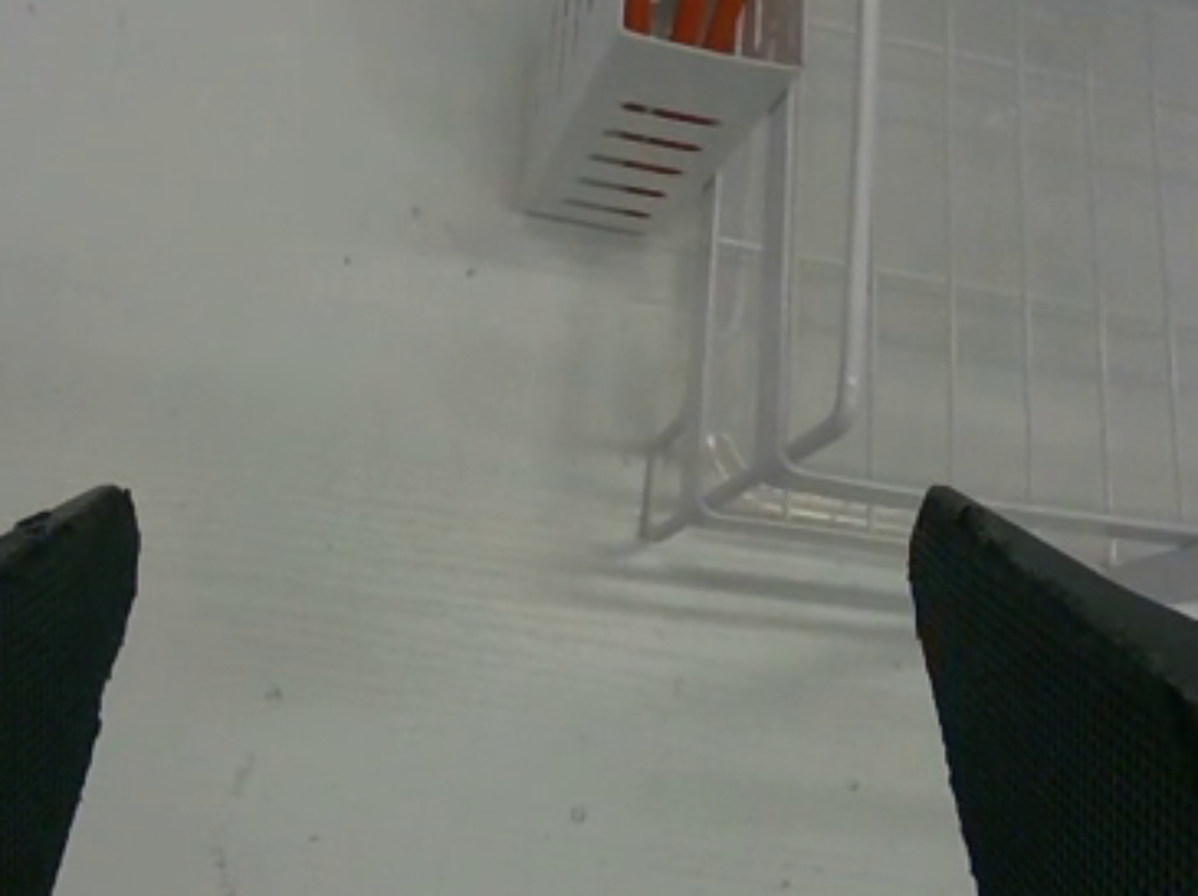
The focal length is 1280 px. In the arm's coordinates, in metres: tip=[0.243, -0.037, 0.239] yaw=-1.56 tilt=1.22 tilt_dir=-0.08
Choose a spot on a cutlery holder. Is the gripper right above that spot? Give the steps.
Cutlery holder: pixel (635, 113)
Where the gripper would land: (355, 743)
Gap right in the image ≈ 0.059 m
Gap up in the image ≈ 0.157 m
Image right, in the arm's axes = (cos(yaw), sin(yaw)) = (cos(-1.56), sin(-1.56)) = (0.011, -1.000)
Image up, in the arm's axes = (-sin(yaw), cos(yaw)) = (1.000, 0.011)
Move = gap right × image right + gap up × image up = 0.059 × (0.011, -1.000) + 0.157 × (1.000, 0.011) = (0.158, -0.057) m
Target = tip + move = (0.243, -0.037) + (0.158, -0.057) = (0.401, -0.094) m
Distance to move = √(0.158² + (-0.057)²) = 0.168 m
Lined up (within 0.02 m)? 0.168 ≥ 0.02, so no
